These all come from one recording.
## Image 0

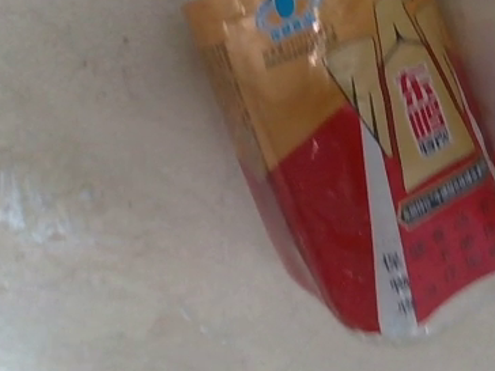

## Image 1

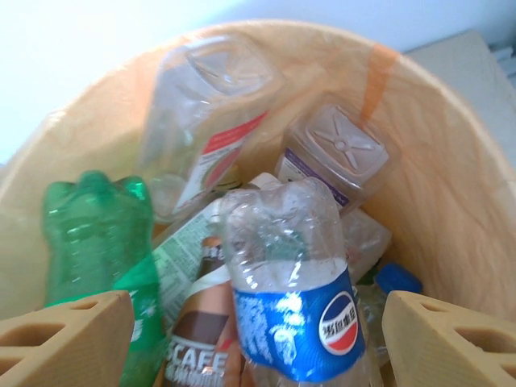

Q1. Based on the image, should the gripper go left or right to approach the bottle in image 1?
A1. Left

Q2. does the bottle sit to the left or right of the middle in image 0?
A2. Right

